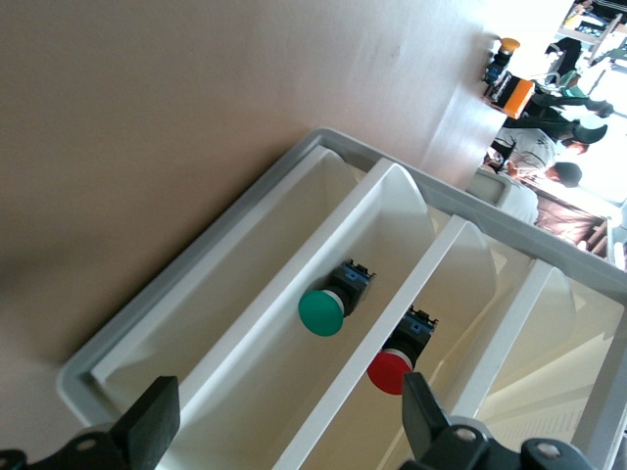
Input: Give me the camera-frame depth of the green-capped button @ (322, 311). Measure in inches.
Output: 11.6
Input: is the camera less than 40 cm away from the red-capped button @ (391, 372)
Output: yes
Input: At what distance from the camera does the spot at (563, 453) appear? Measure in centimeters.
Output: 9.3
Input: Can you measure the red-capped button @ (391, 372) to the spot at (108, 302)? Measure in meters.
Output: 0.206
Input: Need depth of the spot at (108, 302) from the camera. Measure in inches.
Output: 10.0
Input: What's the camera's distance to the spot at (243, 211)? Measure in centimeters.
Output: 29.9
